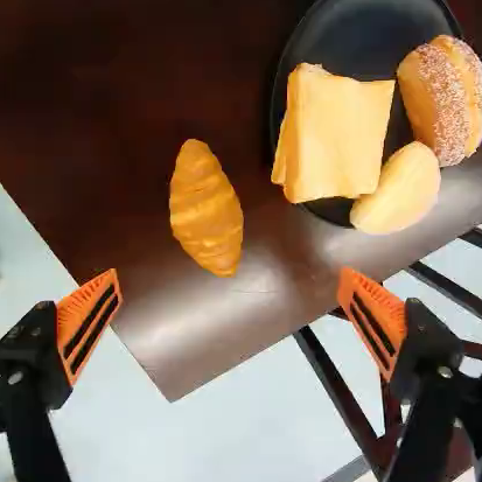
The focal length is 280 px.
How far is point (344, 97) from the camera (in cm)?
24.8
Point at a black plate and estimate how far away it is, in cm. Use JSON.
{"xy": [381, 13], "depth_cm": 27.1}
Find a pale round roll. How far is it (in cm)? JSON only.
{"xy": [444, 83], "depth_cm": 26.5}
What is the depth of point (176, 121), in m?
0.25
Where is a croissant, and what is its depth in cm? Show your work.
Location: (204, 205)
Opposite edges: (205, 145), (205, 269)
Apparent span = 269 - 145 = 124 px
Real span: about 11.8 cm
Depth = focal length * real span / apparent span = 280 * 11.8 / 124 = 26.6 cm
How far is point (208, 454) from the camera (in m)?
1.55
